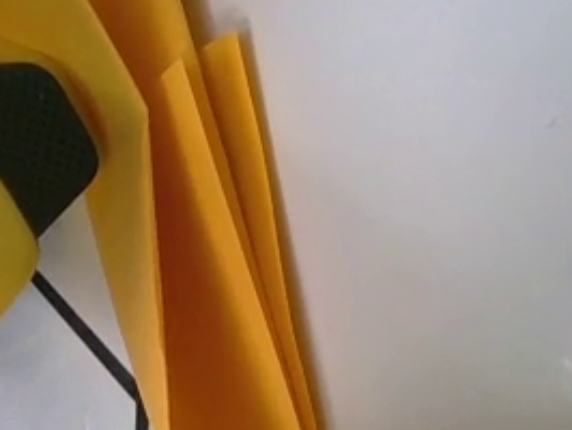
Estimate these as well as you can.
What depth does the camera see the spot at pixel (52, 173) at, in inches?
Close to 4.2 in.
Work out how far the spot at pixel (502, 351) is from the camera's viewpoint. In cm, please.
Around 6.6 cm.
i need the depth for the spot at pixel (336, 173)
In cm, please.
7.8 cm or so.
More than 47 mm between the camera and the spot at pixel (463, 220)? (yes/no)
yes
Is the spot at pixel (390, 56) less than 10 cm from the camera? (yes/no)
yes
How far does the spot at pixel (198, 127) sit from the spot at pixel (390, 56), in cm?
Looks like 2.4 cm.
